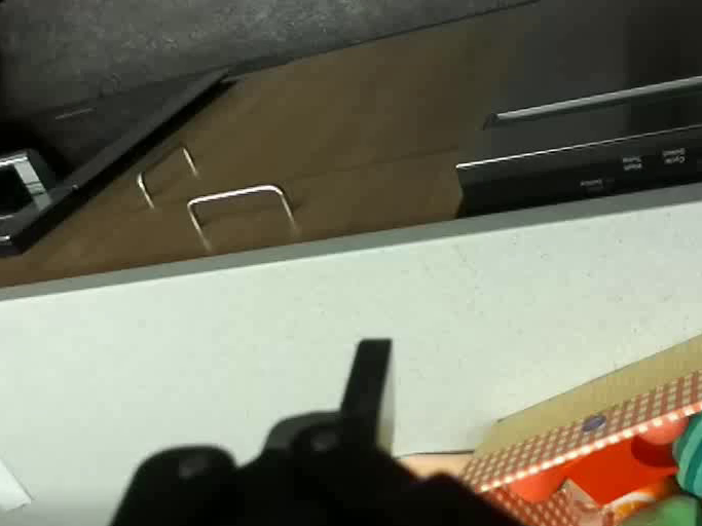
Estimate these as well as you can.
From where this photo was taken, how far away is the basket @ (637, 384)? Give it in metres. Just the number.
0.520
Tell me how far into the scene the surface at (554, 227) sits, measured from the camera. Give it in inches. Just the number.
20.4
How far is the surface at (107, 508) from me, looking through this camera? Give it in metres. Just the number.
0.893
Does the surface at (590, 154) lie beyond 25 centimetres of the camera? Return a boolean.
true
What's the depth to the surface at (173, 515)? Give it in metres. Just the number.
0.101
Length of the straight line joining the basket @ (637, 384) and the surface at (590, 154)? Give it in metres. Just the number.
0.173
